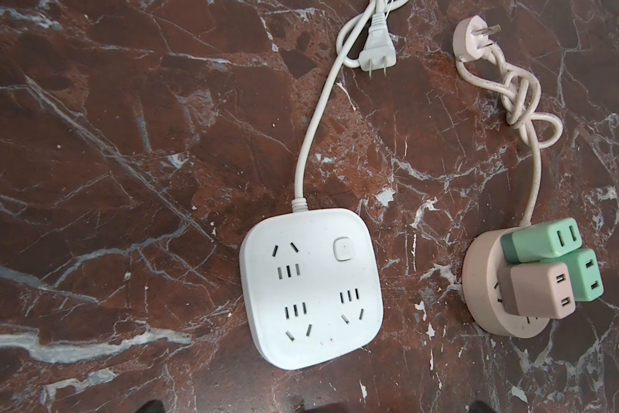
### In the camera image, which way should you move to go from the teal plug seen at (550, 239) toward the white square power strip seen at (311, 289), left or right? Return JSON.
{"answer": "left"}

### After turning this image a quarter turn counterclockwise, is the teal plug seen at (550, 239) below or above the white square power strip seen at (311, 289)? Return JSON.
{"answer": "above"}

